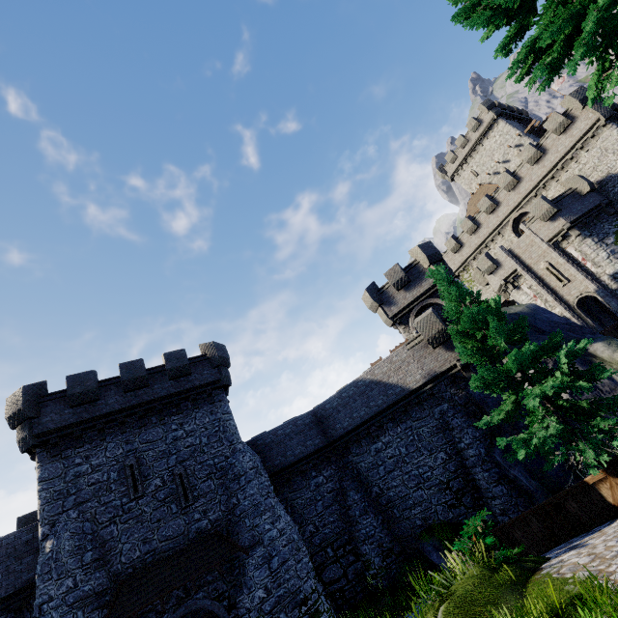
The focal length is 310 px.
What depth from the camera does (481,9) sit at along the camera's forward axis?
11.4 metres

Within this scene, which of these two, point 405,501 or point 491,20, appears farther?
point 405,501

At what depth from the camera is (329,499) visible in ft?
65.9

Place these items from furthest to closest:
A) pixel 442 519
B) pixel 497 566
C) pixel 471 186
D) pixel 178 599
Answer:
1. pixel 471 186
2. pixel 442 519
3. pixel 178 599
4. pixel 497 566

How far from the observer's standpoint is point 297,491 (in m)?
20.2

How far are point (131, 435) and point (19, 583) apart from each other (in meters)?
7.58

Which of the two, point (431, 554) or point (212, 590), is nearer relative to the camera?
point (212, 590)

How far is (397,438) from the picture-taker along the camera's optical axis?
19.5m

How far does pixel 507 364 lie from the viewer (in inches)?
457

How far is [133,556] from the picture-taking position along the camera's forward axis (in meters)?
14.5

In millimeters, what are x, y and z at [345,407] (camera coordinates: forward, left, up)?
(21281, -2494, -6750)

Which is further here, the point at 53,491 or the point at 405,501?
the point at 405,501

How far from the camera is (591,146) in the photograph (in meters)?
27.8

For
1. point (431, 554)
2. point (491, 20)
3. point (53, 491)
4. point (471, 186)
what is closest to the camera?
point (491, 20)

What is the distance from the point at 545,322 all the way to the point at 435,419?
905cm

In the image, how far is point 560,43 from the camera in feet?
30.5

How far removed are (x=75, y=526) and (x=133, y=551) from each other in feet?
9.58

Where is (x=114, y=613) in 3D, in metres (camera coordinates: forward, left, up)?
(12.77, 8.04, -12.59)

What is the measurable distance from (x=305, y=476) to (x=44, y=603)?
43.4ft

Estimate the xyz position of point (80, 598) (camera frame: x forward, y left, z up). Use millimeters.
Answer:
(12867, 9510, -12043)

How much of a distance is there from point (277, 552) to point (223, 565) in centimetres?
271

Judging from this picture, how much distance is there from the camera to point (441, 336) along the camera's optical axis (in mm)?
17969

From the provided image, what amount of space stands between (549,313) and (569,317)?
1099 centimetres
